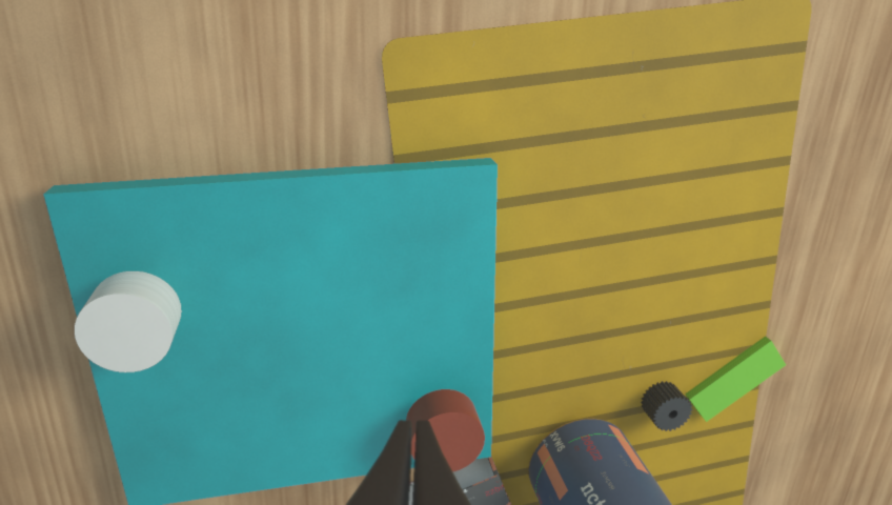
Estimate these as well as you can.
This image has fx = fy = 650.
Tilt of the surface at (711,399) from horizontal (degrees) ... 0°
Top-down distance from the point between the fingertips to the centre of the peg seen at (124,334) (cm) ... 12.0 centimetres
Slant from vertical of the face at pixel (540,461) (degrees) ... 0°
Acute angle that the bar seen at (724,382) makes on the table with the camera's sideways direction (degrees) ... 37°
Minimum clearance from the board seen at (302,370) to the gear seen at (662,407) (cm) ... 9.9 centimetres
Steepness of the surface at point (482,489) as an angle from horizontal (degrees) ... 1°
